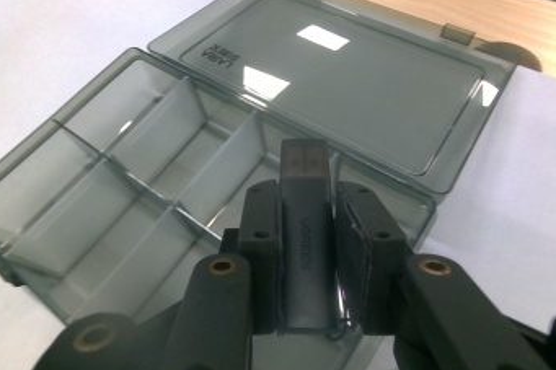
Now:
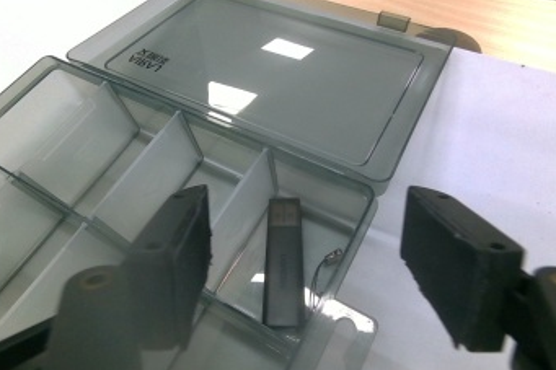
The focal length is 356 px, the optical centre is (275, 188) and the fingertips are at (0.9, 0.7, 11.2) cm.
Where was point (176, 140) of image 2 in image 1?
[249, 137]
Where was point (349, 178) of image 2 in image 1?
[411, 187]
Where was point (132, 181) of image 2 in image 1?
[211, 172]
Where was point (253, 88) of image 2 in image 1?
[317, 90]
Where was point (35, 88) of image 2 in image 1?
[119, 76]
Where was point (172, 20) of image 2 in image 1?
[240, 17]
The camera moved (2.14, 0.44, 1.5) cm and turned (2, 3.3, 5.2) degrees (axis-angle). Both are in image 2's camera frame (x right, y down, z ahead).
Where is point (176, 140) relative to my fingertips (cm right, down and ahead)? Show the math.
Same point in image 1: (249, 137)
Lens distortion: small
Without the rotation = (249, 137) rotated by (-2, -3.3, -5.2) degrees = (224, 153)
Shift in x = 224 − 176 = 48 px
Pixels from centre = 224 − 275 = -51 px
Depth = (focal length × move right − pixels from centre × move ahead) ÷ shift = (356 × 2.14 − (-51) × 1.5) ÷ 48 = (761.84 − (-76.5)) ÷ 48 = 838.34 ÷ 48 = 17.5 cm
Right of the camera = (x − centre x) × depth ÷ focal length = (176 − 275) × 17.5 ÷ 356 = -4.9 cm
Down from the camera = (y − centre y) × depth ÷ focal length = (140 − 188) × 17.5 ÷ 356 = -2.4 cm
From the fingertips = (right, down, depth) − fingertips = (-4.9, -2.4, 17.5) − (0.9, 0.7, 11.2) = (-5.8, -3.1, 6.3) cm
Between the fingers? no
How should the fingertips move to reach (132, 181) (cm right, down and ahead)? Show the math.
Same point in image 1: (211, 172)
Lens distortion: small
Without the rotation = (211, 172) rotated by (-2, -3.3, -5.2) degrees = (189, 191)
Shift in x = 189 − 132 = 57 px
Pixels from centre = 189 − 275 = -86 px
Depth = (focal length × move right − pixels from centre × move ahead) ÷ shift = (356 × 2.14 − (-86) × 1.5) ÷ 57 = (761.84 − (-129)) ÷ 57 = 890.84 ÷ 57 = 15.6 cm
Right of the camera = (x − centre x) × depth ÷ focal length = (132 − 275) × 15.6 ÷ 356 = -6.3 cm
Down from the camera = (y − centre y) × depth ÷ focal length = (181 − 188) × 15.6 ÷ 356 = -0.3 cm
From the fingertips = (right, down, depth) − fingertips = (-6.3, -0.3, 15.6) − (0.9, 0.7, 11.2) = (-7.2, -1.0, 4.4) cm
Between the fingers? no
